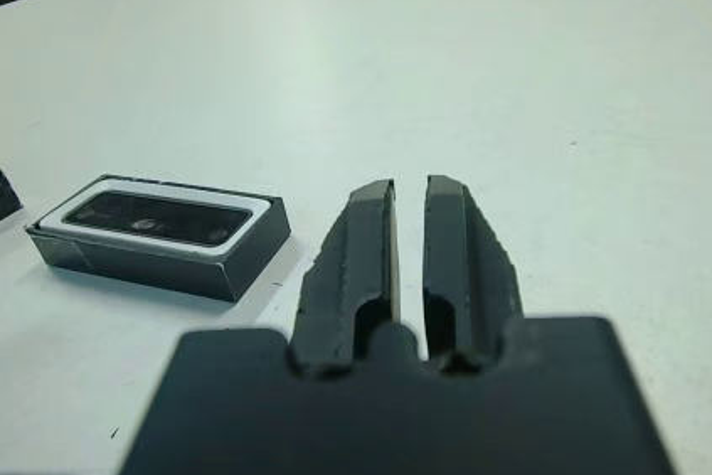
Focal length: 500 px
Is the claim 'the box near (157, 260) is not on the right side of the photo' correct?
Yes.

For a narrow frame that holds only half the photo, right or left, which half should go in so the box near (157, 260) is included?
Left.

